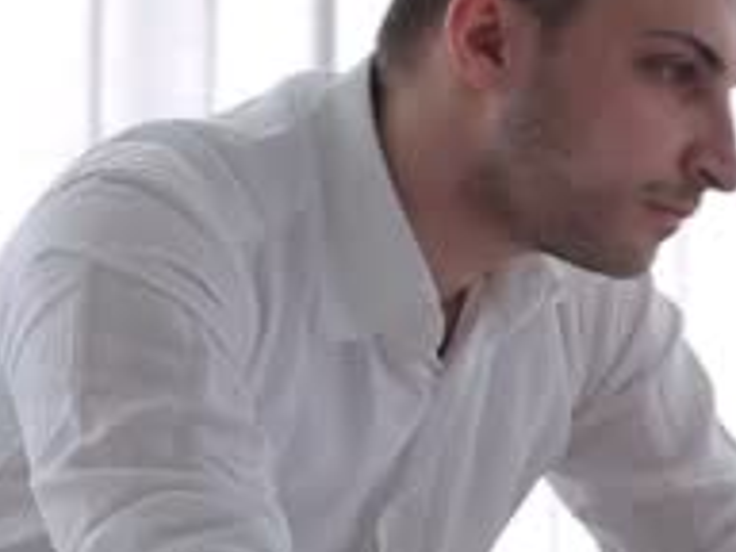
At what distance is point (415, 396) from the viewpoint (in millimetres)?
1731

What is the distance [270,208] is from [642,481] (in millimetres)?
385

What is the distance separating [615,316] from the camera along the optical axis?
74.5 inches

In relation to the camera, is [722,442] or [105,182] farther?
[722,442]

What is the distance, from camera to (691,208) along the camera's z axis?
6.00 feet

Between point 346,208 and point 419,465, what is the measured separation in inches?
7.5

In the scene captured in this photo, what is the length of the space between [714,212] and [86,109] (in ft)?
2.29

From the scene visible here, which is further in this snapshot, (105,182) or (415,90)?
(415,90)

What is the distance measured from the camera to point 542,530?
2738mm

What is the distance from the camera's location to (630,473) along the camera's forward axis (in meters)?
1.87

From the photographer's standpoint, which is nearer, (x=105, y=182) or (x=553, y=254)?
(x=105, y=182)

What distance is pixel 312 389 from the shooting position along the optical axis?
5.57ft

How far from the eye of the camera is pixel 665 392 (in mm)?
1888

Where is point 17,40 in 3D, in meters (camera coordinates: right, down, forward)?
(-0.38, -0.26, 2.80)

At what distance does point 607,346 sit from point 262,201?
35 centimetres

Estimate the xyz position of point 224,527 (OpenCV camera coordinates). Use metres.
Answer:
(-0.07, 0.13, 1.32)

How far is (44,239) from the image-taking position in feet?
4.97

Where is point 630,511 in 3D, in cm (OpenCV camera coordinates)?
(19, 18, 187)

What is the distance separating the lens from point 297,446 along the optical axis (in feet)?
5.60

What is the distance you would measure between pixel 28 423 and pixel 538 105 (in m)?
0.53

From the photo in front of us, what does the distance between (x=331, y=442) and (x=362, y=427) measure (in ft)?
0.08
